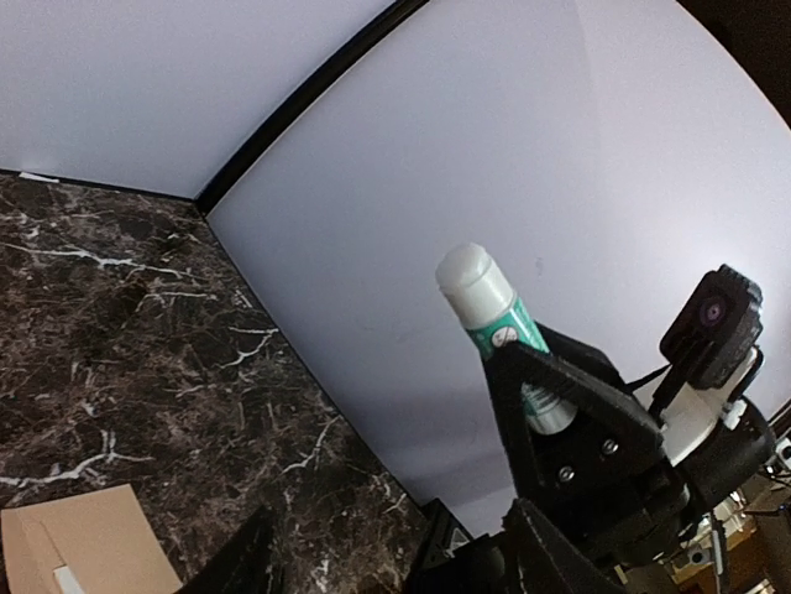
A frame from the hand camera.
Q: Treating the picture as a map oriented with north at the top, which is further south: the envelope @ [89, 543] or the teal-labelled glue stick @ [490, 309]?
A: the envelope
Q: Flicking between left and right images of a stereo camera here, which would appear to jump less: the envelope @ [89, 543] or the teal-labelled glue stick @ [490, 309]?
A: the envelope
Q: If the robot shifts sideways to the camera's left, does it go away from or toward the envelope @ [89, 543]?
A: toward
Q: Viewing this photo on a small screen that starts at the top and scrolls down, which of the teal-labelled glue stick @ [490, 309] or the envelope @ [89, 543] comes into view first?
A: the teal-labelled glue stick
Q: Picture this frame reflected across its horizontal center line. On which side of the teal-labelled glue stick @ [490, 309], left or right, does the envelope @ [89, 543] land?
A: left
